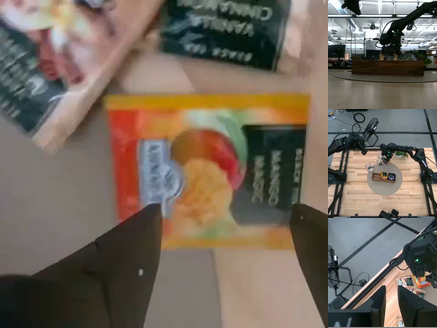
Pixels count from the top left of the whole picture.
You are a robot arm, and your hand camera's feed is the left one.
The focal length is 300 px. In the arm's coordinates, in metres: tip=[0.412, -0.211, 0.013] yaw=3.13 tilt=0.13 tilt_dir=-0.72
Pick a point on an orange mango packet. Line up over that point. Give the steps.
Orange mango packet: pixel (208, 171)
Going straight down, the gripper lands at: (230, 204)
Error right in the image ≈ -0.008 m
Error up in the image ≈ 0.014 m
Image right, in the arm's axes = (cos(yaw), sin(yaw)) = (cos(3.13), sin(3.13)) = (-1.000, 0.012)
Image up, in the arm's axes = (-sin(yaw), cos(yaw)) = (-0.012, -1.000)
Move = error right × image right + error up × image up = -0.008 × (-1.000, 0.012) + 0.014 × (-0.012, -1.000) = (0.008, -0.014) m
New position = tip + move = (0.412, -0.211) + (0.008, -0.014) = (0.420, -0.225) m
Length of the move = √(0.008² + (-0.014)²) = 0.016 m
Lined up before the move (within 0.02 m)? 0.016 < 0.02, so yes
